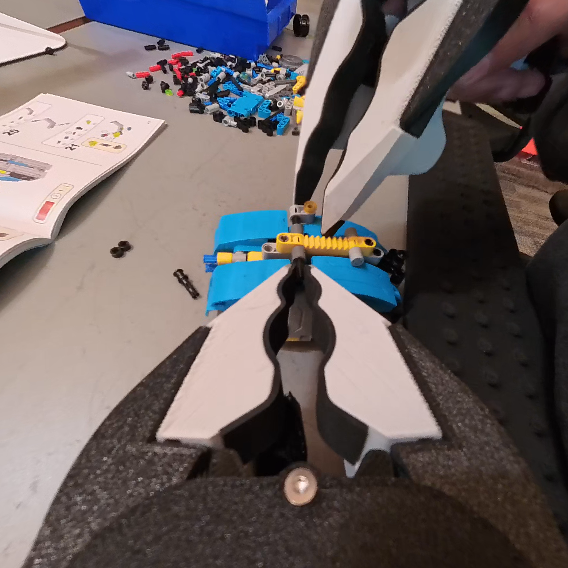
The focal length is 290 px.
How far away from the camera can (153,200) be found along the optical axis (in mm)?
262

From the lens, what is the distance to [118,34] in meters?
0.47

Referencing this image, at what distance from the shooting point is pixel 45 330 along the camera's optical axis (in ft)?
0.60

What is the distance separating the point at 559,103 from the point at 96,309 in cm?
31.0

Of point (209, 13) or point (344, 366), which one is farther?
point (209, 13)

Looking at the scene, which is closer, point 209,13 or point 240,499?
point 240,499

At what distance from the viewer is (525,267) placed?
233 millimetres

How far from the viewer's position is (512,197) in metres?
1.68

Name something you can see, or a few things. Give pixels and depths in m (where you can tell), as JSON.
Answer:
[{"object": "yellow toothed rack", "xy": [324, 241], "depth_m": 0.162}, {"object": "black axle", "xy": [300, 263]}, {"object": "open instruction booklet", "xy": [30, 173], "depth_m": 0.245}, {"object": "black dotted mat", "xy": [458, 286], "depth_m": 0.210}]

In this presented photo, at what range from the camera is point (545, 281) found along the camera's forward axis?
197 millimetres

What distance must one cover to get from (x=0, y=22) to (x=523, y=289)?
0.68 m

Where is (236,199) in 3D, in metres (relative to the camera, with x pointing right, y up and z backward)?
(-0.041, 0.075, -0.273)

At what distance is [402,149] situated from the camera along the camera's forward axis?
126 mm

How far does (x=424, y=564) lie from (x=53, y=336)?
0.21 meters

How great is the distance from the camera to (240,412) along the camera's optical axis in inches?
2.66

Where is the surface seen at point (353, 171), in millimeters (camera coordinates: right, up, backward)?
(33, 52, -136)

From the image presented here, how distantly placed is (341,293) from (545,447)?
0.498ft

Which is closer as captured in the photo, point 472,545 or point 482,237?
point 472,545
